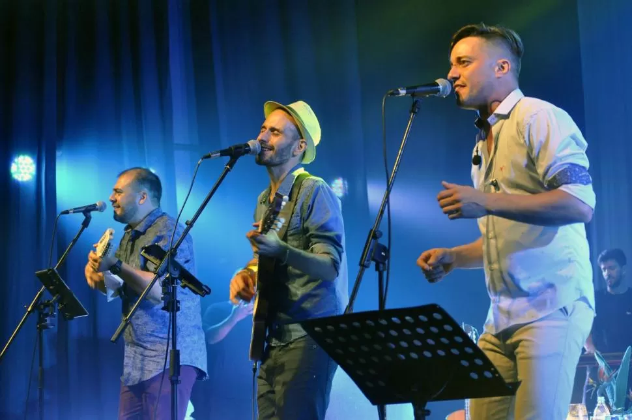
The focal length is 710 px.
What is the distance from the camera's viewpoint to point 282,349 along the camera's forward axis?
3082 mm

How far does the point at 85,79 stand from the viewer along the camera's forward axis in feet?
20.1

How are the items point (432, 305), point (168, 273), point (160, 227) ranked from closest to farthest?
point (432, 305) < point (168, 273) < point (160, 227)

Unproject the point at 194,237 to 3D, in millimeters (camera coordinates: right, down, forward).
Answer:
(-968, 215, 5633)

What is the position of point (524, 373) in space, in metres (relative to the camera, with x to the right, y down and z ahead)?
(0.67, 0.52, 2.27)

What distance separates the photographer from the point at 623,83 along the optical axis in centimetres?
491

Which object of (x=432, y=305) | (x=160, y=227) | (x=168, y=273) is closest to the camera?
(x=432, y=305)

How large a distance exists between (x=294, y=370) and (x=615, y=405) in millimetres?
2899

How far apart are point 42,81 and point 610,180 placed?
4705 mm

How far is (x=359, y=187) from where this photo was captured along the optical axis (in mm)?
5398

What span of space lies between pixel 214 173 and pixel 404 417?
7.87ft

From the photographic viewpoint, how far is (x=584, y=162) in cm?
234

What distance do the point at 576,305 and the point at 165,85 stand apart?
4375 mm

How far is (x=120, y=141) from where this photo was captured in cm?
595

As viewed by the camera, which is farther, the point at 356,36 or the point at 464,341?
the point at 356,36

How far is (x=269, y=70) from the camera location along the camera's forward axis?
5758 mm

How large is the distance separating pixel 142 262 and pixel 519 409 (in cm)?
272

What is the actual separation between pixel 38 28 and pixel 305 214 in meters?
4.18

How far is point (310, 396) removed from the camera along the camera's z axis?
2.95 m

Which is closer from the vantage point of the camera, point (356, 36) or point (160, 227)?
point (160, 227)

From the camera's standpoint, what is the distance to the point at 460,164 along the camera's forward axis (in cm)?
541

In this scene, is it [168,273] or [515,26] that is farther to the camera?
[515,26]

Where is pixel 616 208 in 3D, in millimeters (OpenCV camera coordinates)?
(2091, -11, 4930)
